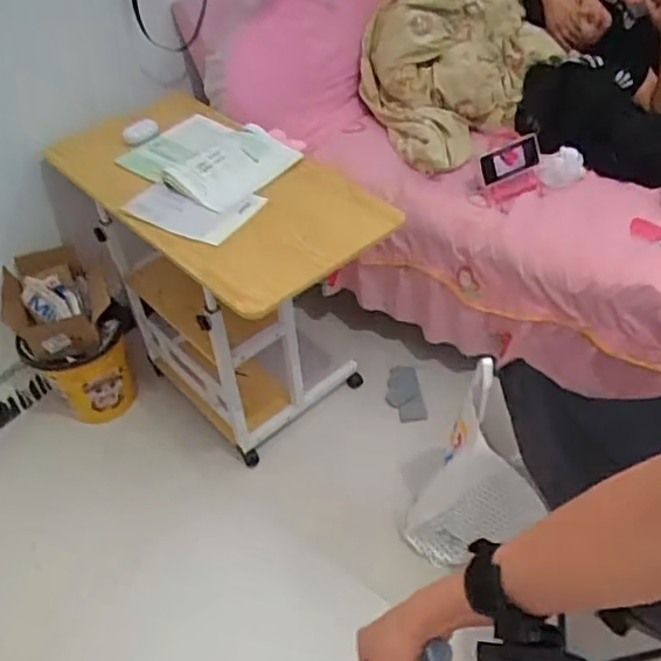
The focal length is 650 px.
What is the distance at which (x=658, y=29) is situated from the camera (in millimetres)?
1639

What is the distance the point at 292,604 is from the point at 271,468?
32.3cm

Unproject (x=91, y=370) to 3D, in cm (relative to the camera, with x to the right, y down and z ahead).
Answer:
(-58.9, 9.9, 161.6)

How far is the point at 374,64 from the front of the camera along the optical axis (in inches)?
67.24

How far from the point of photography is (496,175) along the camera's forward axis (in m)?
1.584

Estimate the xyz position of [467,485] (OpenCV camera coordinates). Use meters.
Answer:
(0.259, 0.292, 1.235)

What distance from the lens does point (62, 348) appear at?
5.043 feet

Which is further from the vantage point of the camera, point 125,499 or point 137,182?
point 125,499

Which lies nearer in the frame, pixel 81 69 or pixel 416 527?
pixel 416 527

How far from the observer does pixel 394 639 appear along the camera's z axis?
527 millimetres

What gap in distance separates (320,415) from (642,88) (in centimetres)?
122.6

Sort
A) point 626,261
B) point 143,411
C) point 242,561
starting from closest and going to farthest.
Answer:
point 626,261 → point 242,561 → point 143,411

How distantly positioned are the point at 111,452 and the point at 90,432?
95mm

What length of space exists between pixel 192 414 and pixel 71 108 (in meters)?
0.829

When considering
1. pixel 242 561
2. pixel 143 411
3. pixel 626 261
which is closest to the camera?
pixel 626 261

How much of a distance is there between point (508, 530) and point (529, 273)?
56.2 cm

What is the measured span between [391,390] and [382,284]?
291 mm

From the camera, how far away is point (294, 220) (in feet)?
4.067

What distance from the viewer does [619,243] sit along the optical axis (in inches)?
56.57

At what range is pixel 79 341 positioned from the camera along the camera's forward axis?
60.90 inches

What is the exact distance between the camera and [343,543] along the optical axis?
1605 millimetres

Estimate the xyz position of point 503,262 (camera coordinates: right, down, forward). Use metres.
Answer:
(0.396, -0.156, 1.497)

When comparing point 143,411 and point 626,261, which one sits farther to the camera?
point 143,411
